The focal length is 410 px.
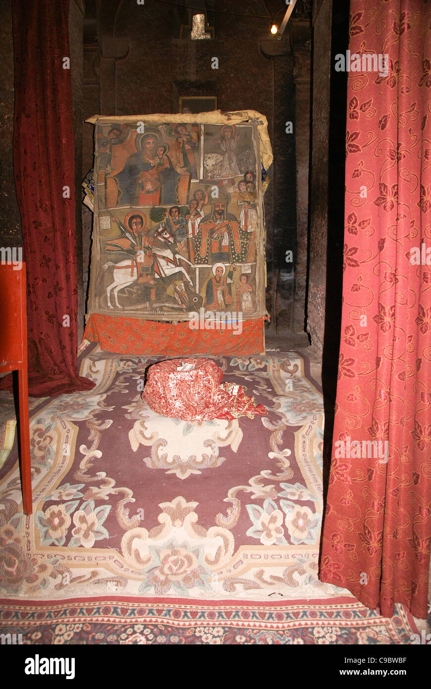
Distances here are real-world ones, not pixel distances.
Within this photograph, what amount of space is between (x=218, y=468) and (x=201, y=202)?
2.90m

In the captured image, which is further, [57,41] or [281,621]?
[57,41]

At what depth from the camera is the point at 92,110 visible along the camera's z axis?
6.50 meters

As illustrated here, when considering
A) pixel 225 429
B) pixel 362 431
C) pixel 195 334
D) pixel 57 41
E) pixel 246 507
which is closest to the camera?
pixel 362 431

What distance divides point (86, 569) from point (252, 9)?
26.4 ft

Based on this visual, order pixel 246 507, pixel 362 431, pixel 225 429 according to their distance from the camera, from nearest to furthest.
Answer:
pixel 362 431 → pixel 246 507 → pixel 225 429

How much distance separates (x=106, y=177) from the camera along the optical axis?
13.9 ft

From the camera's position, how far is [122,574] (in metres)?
1.99

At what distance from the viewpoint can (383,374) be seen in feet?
5.06

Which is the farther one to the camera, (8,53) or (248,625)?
(8,53)

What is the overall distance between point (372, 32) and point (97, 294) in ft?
10.8

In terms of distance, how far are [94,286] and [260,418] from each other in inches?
93.0

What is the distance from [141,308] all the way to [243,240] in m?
1.28

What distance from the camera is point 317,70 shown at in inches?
148

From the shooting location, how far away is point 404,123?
1.45m

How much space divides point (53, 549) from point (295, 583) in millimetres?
1205

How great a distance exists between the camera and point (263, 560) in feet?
6.68

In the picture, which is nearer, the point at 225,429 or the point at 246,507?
the point at 246,507

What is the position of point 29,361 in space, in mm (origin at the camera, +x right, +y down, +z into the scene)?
(-1535, 141, 3396)

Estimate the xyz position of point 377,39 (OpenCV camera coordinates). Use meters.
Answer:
(0.57, -1.08, 1.46)

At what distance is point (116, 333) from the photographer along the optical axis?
4.14 m

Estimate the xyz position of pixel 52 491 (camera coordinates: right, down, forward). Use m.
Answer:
(-0.91, 0.82, 2.30)

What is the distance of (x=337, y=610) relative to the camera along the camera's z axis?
1.78 meters
